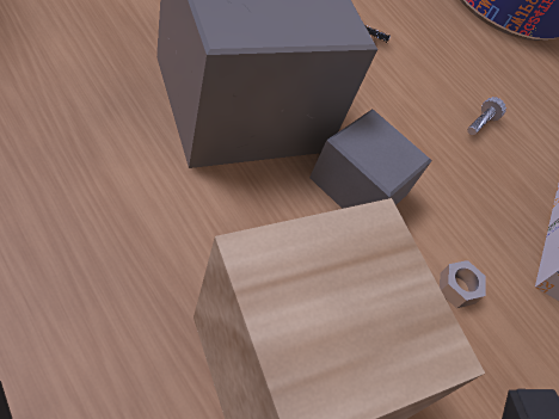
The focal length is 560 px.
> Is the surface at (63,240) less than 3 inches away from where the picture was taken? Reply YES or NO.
NO
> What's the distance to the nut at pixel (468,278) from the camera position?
Somewhere near 7.1 inches.
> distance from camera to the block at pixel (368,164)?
Looks like 6.8 inches.
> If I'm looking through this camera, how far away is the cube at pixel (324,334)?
Approximately 4.4 inches.
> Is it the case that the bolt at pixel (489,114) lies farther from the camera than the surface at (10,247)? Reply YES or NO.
YES
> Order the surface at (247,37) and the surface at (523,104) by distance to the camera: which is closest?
It looks like the surface at (247,37) is nearer.
